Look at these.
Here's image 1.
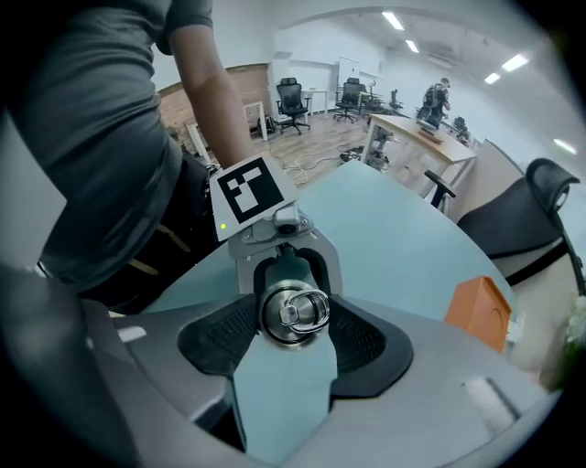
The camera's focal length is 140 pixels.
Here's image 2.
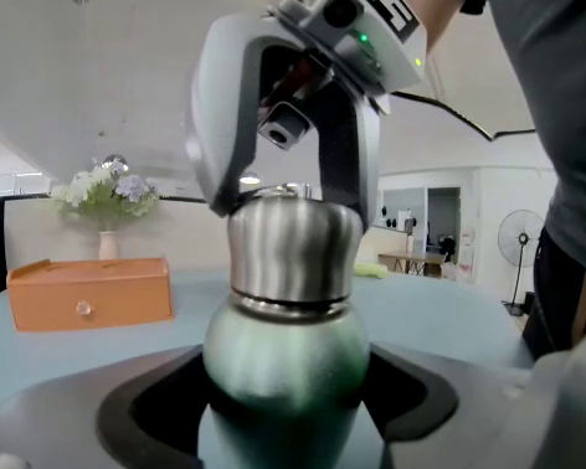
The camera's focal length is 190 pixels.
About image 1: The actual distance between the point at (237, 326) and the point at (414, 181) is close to 2486mm.
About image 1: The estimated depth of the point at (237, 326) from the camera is 62mm.
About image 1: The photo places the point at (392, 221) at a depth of 285mm.
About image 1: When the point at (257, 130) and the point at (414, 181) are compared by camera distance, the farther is the point at (257, 130).
